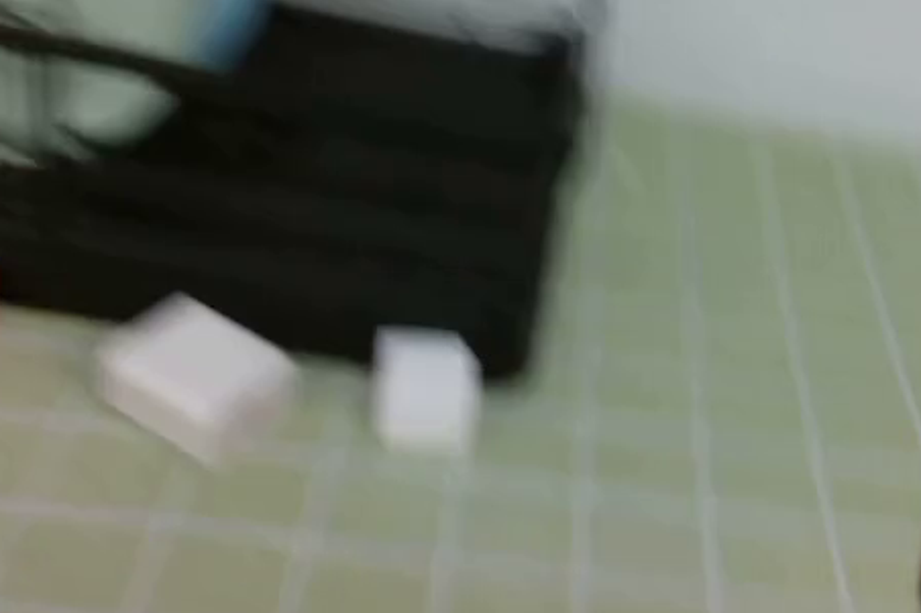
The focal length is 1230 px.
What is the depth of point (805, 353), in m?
0.574
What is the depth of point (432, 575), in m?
0.431
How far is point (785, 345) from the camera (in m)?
0.577
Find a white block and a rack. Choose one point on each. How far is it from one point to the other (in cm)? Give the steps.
White block: pixel (184, 371), depth ~ 45.5 cm
Rack: pixel (339, 188), depth ~ 58.3 cm
Difference in the image plane ~ 7.6 cm
Depth difference = 58.3 - 45.5 = 12.8 cm
Straight-line distance = sqrt(difference in the image plane**2 + depth difference**2) = sqrt(7.6**2 + 12.8**2) = 14.9 cm
